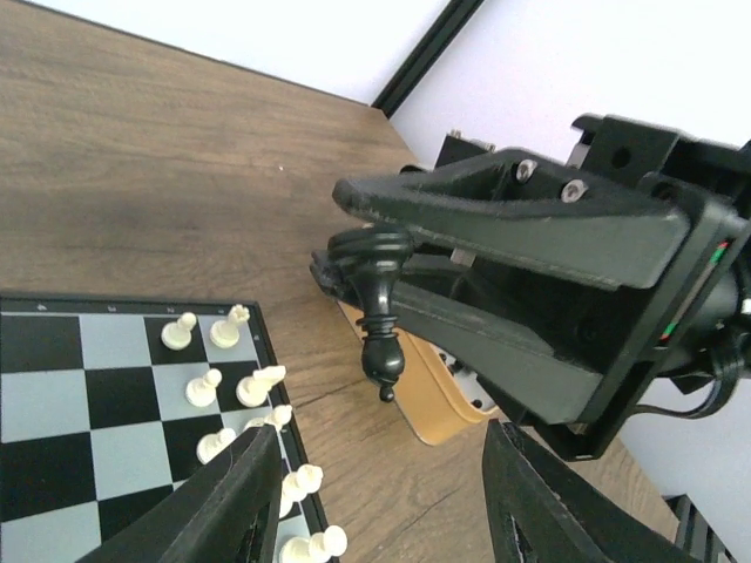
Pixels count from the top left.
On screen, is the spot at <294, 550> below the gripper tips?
Yes.
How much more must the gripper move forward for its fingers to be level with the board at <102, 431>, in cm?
Something like 9.2 centimetres.
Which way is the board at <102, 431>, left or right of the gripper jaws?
Confirmed: left.
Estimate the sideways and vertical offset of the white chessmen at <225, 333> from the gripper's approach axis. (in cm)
To center the white chessmen at <225, 333> on the tool axis, the gripper moves 9.4 centimetres left and 7.2 centimetres down.
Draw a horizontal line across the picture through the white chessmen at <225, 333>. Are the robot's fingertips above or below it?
In the picture, the robot's fingertips are below the white chessmen at <225, 333>.
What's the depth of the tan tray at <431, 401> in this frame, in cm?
Roughly 35.0 centimetres.
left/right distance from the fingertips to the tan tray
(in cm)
About 3.8 centimetres right, I think.
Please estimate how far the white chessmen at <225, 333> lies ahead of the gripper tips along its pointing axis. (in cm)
16.9 centimetres or so.
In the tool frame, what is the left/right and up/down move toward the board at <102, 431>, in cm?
To line the gripper up with the board at <102, 431> in its own frame, it should move 13.0 centimetres left and 7.9 centimetres down.
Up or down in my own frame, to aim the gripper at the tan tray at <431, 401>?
For pointing at the tan tray at <431, 401>, the required vertical shift in the gripper's frame is down.
